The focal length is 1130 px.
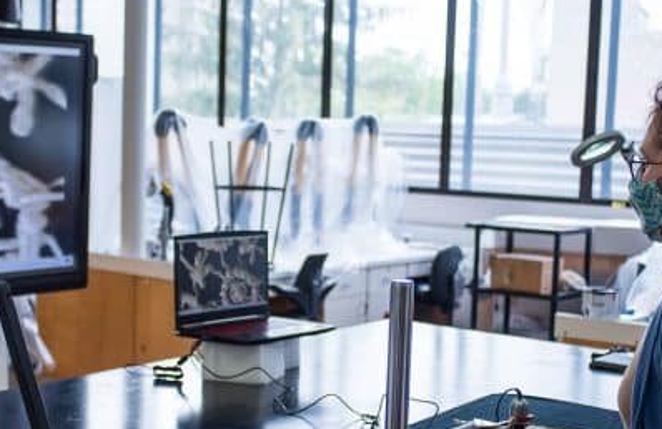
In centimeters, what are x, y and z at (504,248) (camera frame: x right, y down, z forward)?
(97, 19, 634)

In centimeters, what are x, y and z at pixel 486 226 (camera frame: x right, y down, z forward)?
(78, 7, 573)

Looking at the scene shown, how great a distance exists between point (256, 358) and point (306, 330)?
16 centimetres

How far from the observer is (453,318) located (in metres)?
6.18

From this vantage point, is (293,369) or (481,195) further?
(481,195)

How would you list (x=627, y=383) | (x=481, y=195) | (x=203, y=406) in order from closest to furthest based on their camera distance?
(x=627, y=383) → (x=203, y=406) → (x=481, y=195)

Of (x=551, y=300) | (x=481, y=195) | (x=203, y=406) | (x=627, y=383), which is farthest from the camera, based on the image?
(x=481, y=195)

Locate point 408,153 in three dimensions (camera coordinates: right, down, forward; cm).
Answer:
(49, -38, 717)

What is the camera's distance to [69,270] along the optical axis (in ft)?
7.27

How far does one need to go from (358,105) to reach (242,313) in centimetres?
513

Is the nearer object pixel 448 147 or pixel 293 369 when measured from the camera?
pixel 293 369

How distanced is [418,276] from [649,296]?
2078 mm

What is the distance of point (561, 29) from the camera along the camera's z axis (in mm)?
6511

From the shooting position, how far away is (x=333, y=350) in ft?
8.67

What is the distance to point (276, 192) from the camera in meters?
5.63

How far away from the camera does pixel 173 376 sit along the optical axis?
225 centimetres

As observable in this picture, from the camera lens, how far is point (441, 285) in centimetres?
571

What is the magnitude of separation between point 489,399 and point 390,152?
4068 millimetres

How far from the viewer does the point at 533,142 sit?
6.69 meters

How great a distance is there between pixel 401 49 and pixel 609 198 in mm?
1670

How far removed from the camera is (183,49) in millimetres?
8264

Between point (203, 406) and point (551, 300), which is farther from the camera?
point (551, 300)

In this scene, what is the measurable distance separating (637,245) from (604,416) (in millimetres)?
4198
